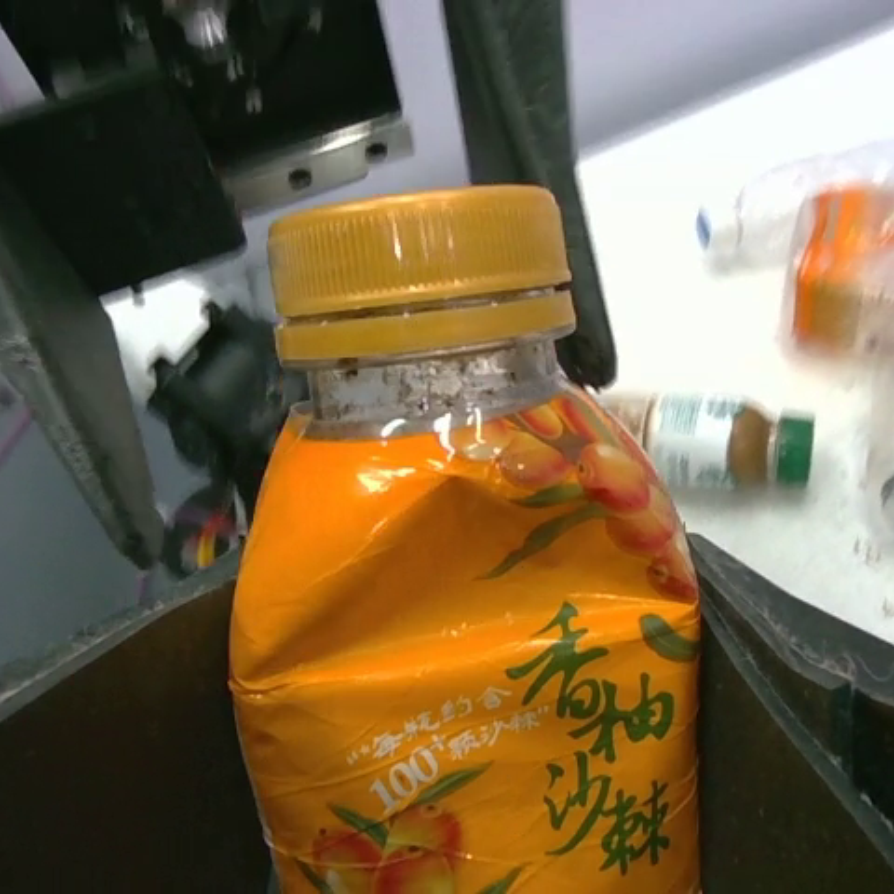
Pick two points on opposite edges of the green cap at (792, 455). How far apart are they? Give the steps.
True size ~ 3.9 cm
Opposite edges: (792, 416), (792, 485)
Apparent size = 485 - 416 = 69 px
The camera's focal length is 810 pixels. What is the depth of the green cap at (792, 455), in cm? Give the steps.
Distance = focal length * true size / apparent size = 810 * 3.9 / 69 = 45.8 cm
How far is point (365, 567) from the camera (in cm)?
9.0
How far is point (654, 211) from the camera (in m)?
0.67
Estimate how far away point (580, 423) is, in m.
0.10
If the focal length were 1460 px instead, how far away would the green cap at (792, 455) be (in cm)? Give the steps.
Distance = focal length * true size / apparent size = 1460 * 3.9 / 69 = 82.5 cm
